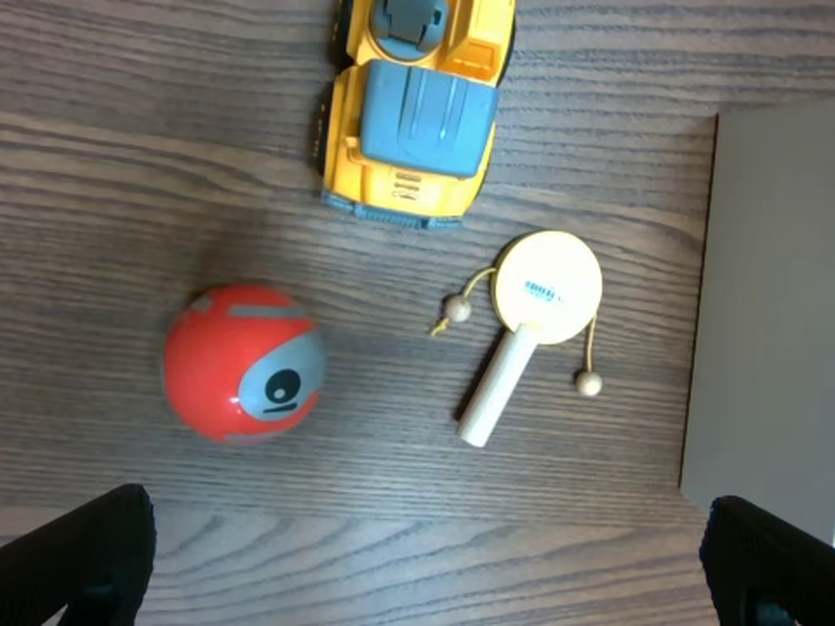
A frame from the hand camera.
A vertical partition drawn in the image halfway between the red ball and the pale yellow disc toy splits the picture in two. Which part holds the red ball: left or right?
left

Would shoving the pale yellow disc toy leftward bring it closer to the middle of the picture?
yes

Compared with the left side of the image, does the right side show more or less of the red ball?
less

